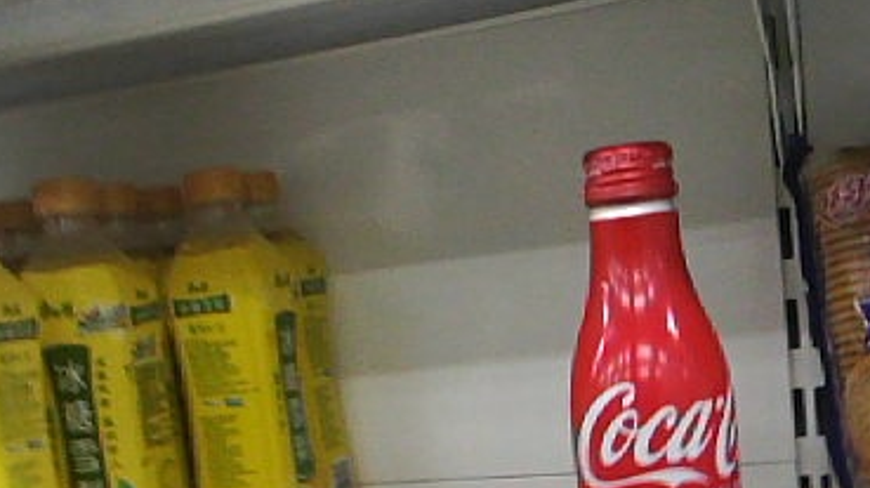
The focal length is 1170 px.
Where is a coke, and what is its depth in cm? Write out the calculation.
Position in the image: (651, 380)
Edges: (574, 451), (736, 438)
Size in pixels = √((736 - 574)² + (451 - 438)²) = 163 px
Actual size ≈ 5.0 cm
Depth = focal length × actual size / size in pixels = 1170 × 5.0 / 163 = 35.9 cm
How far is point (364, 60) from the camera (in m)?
0.69
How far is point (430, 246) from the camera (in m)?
0.69
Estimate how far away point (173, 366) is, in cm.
60.5
